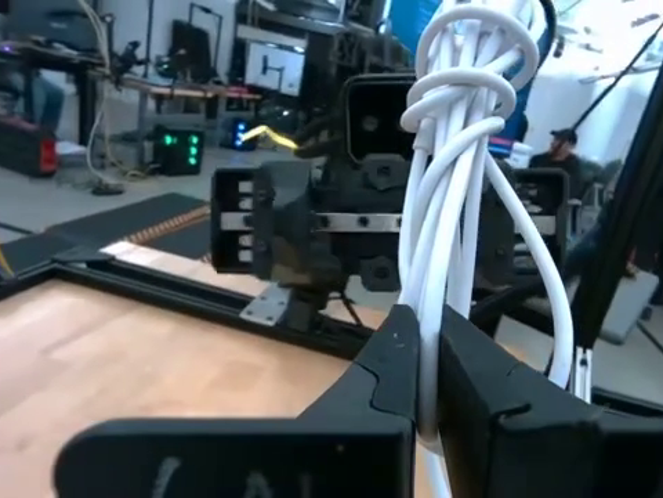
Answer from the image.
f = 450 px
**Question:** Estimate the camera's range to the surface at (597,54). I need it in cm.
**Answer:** Its depth is about 388.2 cm.

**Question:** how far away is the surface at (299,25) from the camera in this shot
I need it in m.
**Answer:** I'd say 5.180 m.

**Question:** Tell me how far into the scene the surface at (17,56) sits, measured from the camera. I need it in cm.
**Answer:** Close to 366.2 cm.

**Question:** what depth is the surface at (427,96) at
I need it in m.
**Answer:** 0.119 m or so.

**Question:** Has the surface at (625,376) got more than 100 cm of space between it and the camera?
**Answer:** yes

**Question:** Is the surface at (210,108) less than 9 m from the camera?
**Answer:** yes

